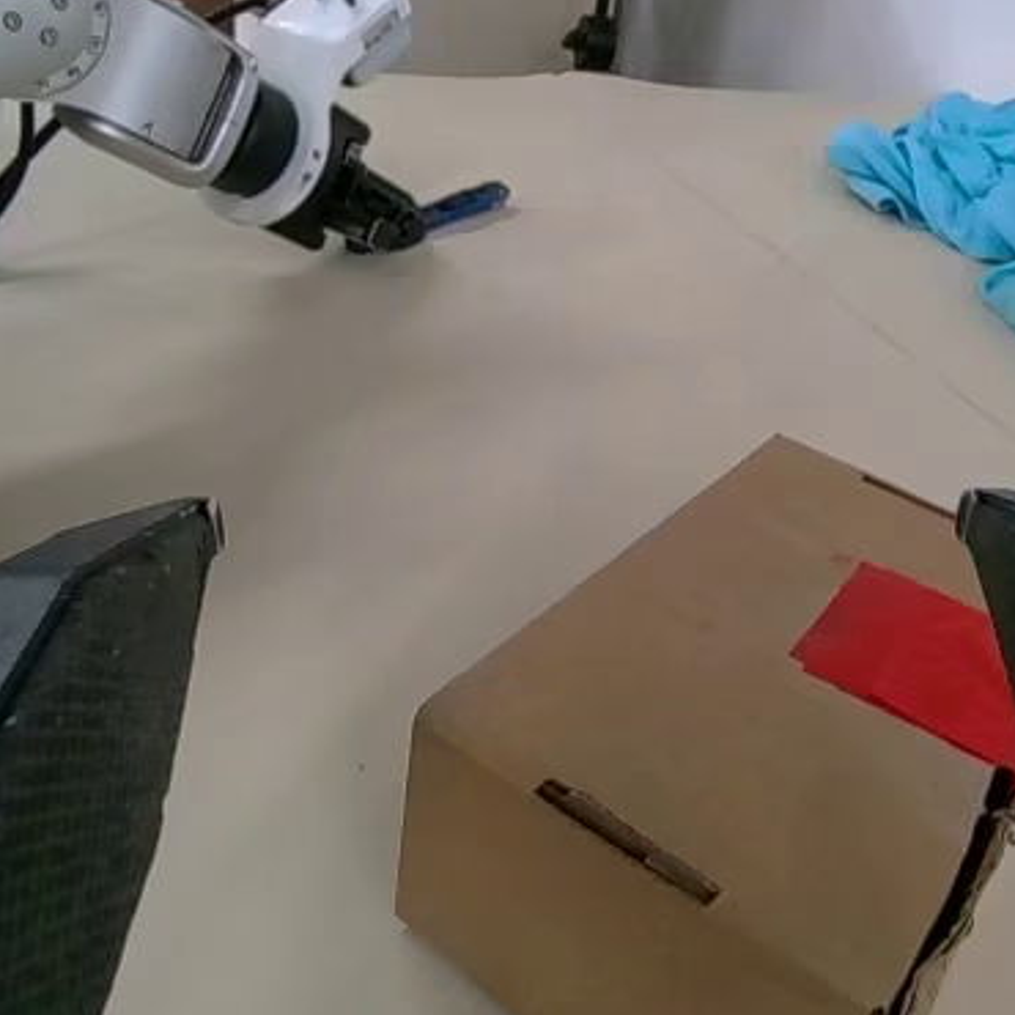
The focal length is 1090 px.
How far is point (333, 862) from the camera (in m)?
0.227
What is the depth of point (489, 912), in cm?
19.9
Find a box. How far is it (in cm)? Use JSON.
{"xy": [703, 862], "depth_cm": 17.3}
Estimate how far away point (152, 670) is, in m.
0.084
